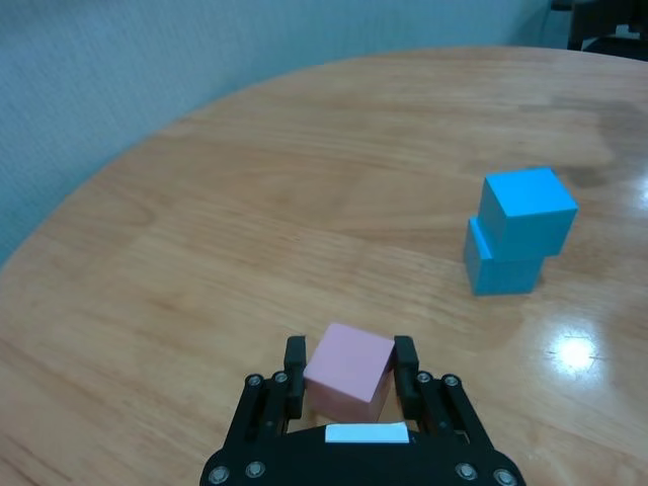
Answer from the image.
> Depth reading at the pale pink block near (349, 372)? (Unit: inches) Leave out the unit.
6.4
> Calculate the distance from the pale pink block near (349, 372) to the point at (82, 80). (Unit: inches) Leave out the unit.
13.8
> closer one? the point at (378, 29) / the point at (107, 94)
point at (107, 94)
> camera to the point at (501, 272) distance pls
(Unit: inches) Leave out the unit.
7.7
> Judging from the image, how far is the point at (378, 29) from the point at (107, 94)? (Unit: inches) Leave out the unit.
16.7
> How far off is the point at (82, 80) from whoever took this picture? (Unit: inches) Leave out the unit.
13.7
